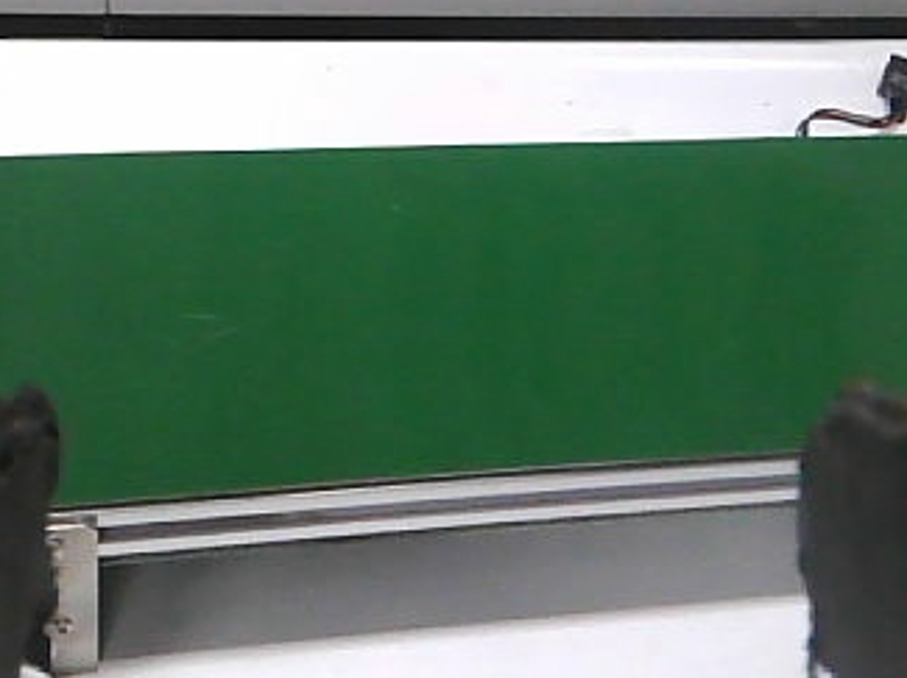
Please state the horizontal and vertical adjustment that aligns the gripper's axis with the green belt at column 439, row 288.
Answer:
right 0.2 in and down 4.7 in
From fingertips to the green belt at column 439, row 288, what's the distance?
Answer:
13.1 in
